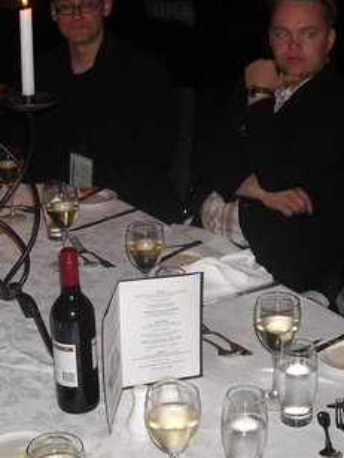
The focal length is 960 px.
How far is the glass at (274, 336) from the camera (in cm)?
169.3
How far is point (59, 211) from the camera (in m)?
2.264
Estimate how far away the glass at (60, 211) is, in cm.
230.3
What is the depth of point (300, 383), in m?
1.607
